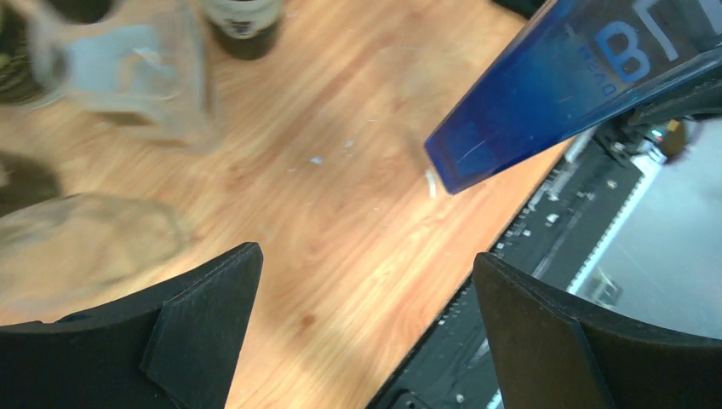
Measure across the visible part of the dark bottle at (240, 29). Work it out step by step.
Real size ≈ 6.0 cm
Edge pixels: (212, 29), (279, 29)
Size in pixels = 279 − 212 = 67 px
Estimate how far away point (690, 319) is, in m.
0.540
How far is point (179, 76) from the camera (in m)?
0.199
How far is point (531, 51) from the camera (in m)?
0.192
